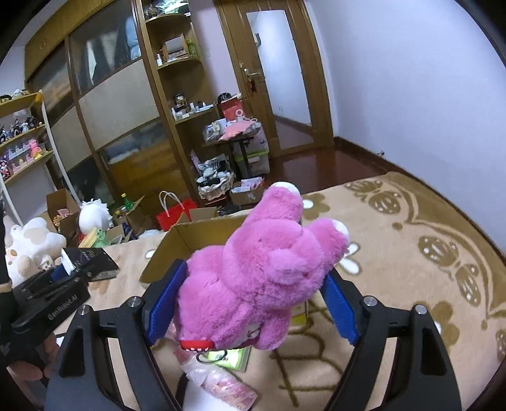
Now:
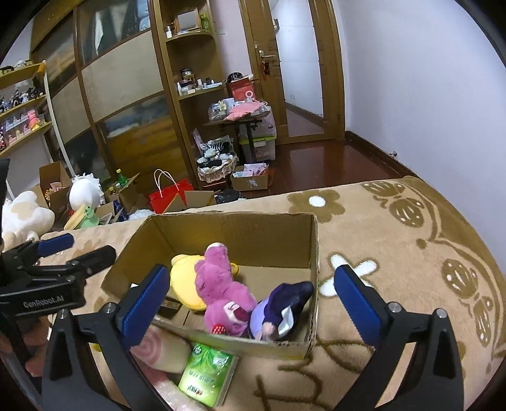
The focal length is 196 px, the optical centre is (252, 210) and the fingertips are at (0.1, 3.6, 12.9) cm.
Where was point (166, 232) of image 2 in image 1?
[187, 238]
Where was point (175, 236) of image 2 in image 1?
[193, 241]
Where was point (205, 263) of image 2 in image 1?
[225, 253]
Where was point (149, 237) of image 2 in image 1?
[174, 244]
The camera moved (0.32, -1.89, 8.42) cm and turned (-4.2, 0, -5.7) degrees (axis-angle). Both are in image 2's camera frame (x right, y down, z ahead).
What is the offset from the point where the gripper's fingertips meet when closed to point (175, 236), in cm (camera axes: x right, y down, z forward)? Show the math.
In image 1: (193, 241)
Lens distortion: too large to triangulate
Depth by eye ≈ 29.1 cm
Right of the camera ≈ -12.3 cm
Down from the camera ≈ 4.2 cm
Offset = (right, down, depth) - fingertips = (-12.3, 4.2, 29.1) - (0.1, 3.6, 12.9) = (-12.4, 0.6, 16.2) cm
Between the fingers? no
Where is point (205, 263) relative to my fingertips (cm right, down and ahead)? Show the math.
In image 1: (225, 253)
Lens distortion: small
With the camera's turn undone = (225, 253) rotated by (4.2, 0, 5.7) degrees = (222, 235)
Parallax in y = 235 - 263 = -28 px
Pixels from centre = 235 - 210 = 25 px
Depth = (focal length * move down - pixels from centre * move ahead) / parallax = (196 * (-1.89) - 25 * 8.42) / (-28) = (-370.44 - 210.5) / (-28) = -580.94 / (-28) = 20.7 cm
Right of the camera ≈ -5.2 cm
Down from the camera ≈ 5.9 cm
Offset = (right, down, depth) - fingertips = (-5.2, 5.9, 20.7) - (0.1, 3.6, 12.9) = (-5.3, 2.3, 7.8) cm
Between the fingers? no
